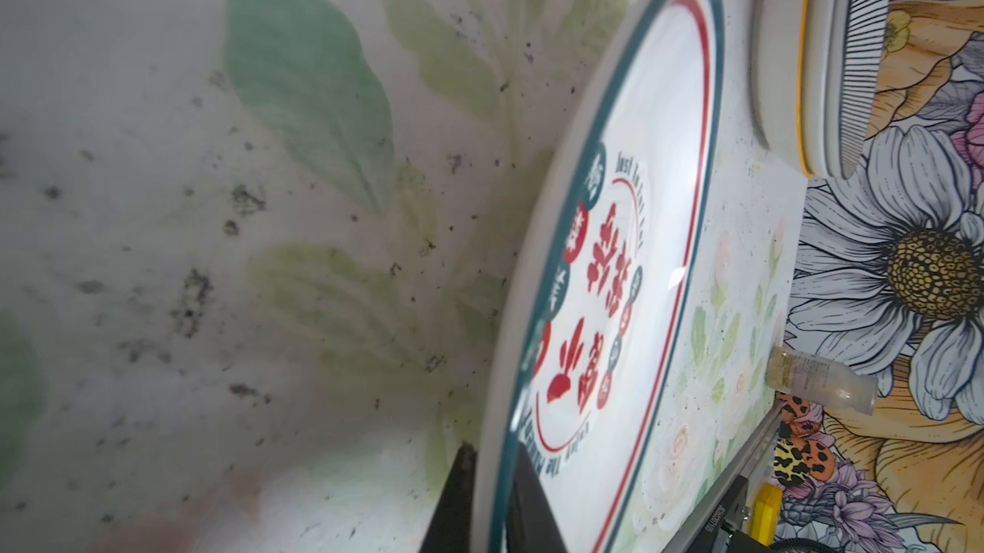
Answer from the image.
**Along the direction of approach, how far does the plate seen at (x=604, y=269) lie ahead of the tips in centimeters?**
About 7.3 centimeters, forward only.

**Before approaching the plate seen at (x=604, y=269), how far must I move horizontally and vertically to be lined up in centimeters?**
Correction is 4.6 centimeters right and 1.3 centimeters up.

